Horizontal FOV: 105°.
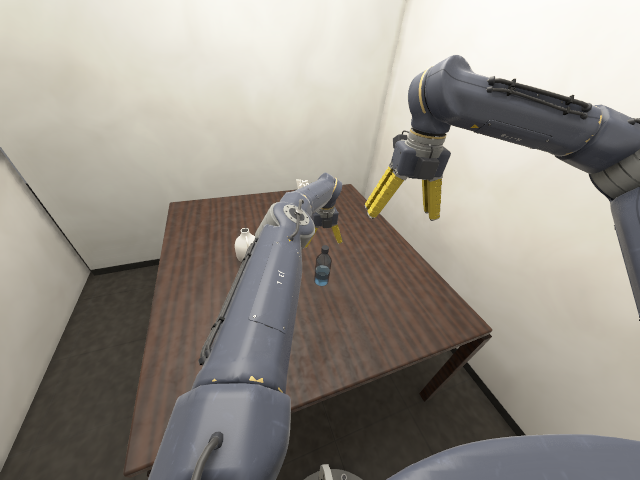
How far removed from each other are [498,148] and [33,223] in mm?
2644

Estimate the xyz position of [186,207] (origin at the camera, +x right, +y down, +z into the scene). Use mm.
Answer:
(-802, -195, 1474)

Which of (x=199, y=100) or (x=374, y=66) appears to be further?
(x=374, y=66)

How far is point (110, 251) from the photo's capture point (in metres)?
1.873

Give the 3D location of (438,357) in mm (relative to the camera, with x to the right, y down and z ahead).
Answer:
(792, 786, 1640)

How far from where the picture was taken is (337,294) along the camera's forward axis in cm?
105.4

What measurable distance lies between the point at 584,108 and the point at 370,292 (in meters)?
0.847

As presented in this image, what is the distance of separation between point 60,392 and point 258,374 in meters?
1.854

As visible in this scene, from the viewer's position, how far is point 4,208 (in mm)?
1319

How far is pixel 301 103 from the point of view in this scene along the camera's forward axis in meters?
1.702

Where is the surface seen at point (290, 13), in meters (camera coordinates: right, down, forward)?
(-0.167, -1.285, 1.392)

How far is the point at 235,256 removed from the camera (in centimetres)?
118.4

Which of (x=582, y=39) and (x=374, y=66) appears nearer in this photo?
(x=582, y=39)

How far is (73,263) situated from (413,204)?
2517 mm

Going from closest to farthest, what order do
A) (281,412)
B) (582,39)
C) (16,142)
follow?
(281,412) < (582,39) < (16,142)

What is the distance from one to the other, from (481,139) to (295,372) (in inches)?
54.46

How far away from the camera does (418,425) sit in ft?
4.378

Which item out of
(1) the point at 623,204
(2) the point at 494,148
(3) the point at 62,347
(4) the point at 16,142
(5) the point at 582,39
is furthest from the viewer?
(3) the point at 62,347

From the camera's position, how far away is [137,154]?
1.550 m

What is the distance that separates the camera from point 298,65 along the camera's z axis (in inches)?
61.36

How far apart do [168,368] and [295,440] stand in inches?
33.37

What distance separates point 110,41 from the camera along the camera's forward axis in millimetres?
1220

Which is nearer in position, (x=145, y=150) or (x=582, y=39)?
(x=582, y=39)
